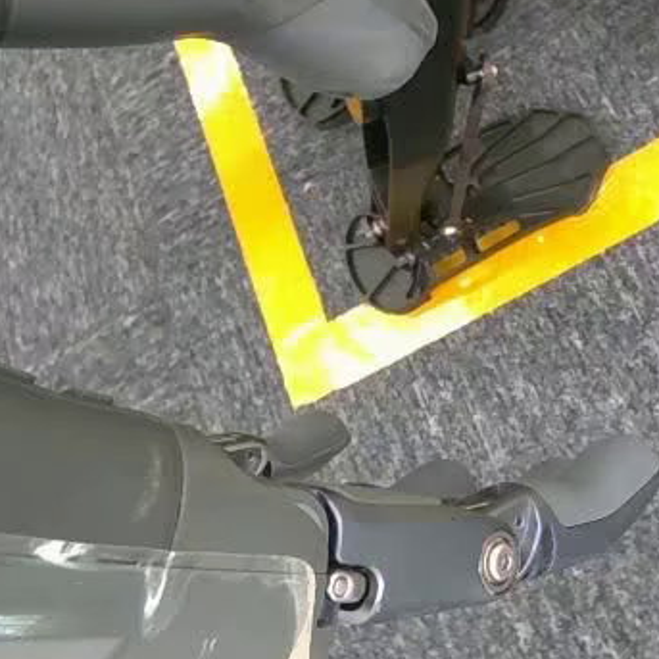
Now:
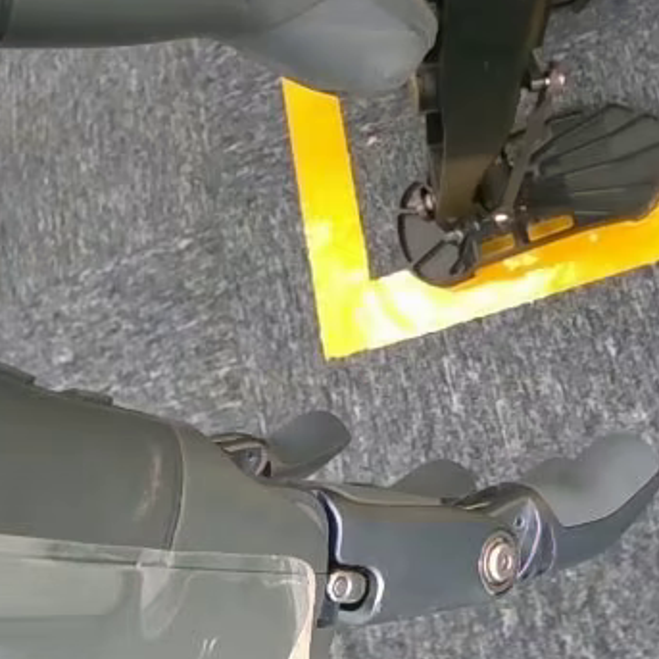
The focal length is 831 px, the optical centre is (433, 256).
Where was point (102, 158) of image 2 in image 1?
[31, 251]
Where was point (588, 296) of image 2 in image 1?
[546, 296]
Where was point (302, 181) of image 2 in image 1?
[243, 238]
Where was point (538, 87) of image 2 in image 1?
[473, 80]
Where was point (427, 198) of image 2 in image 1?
[374, 224]
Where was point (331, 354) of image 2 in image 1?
[299, 402]
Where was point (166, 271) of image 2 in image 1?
[114, 353]
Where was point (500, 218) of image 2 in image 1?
[449, 231]
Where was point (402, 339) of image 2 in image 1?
[369, 373]
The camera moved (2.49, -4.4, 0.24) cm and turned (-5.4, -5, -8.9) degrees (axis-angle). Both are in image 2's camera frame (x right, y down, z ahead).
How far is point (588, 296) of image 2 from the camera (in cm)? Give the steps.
Same point in image 1: (546, 296)
Lens distortion: small
Without the rotation = (546, 296) rotated by (5.4, 5, 8.9) degrees = (619, 241)
Shift in y = 241 - 296 = -55 px
Pixels from centre = 241 - 256 = -15 px
Depth = (focal length * move down - pixels from centre * move ahead) / shift = (831 * (-4.4) - (-15) * 0.24) / (-55) = (-3656.4 - (-3.6)) / (-55) = -3652.8 / (-55) = 66.4 cm
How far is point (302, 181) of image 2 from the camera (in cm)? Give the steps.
Same point in image 1: (243, 238)
Lens distortion: small
Without the rotation = (243, 238) rotated by (5.4, 5, 8.9) degrees = (328, 137)
Shift in y = 137 - 181 = -44 px
Pixels from centre = 137 - 256 = -119 px
Depth = (focal length * move down - pixels from centre * move ahead) / shift = (831 * (-4.4) - (-119) * 0.24) / (-44) = (-3656.4 - (-28.56)) / (-44) = -3627.84 / (-44) = 82.5 cm
